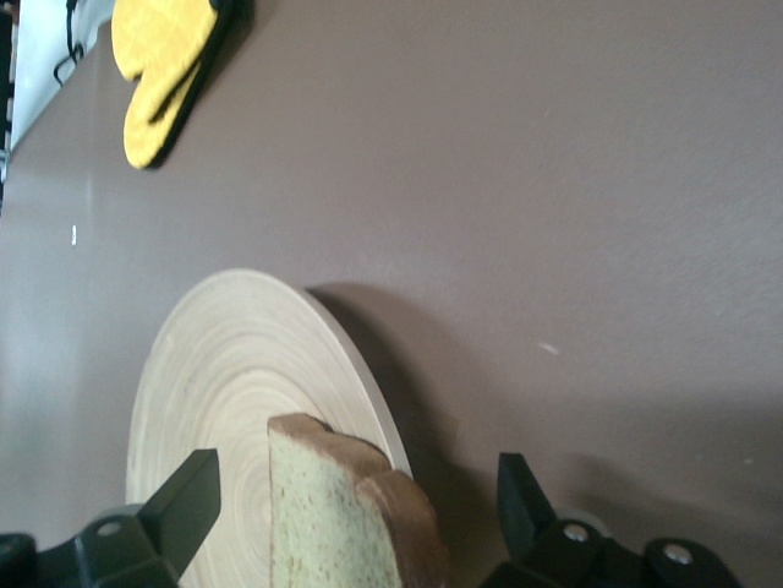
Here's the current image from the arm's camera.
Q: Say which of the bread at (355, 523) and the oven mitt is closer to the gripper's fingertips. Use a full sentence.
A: Weighing the bread at (355, 523) against the oven mitt, the one closer to the hand is the bread.
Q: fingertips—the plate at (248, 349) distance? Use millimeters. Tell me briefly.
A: Straight-line range from the fingertips to the plate: 153mm.
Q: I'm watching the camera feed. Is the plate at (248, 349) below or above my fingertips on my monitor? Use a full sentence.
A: In the photo, the plate at (248, 349) is above the fingertips.
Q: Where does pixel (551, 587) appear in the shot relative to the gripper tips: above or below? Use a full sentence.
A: Pixel (551, 587) appears below the gripper tips in the shot.
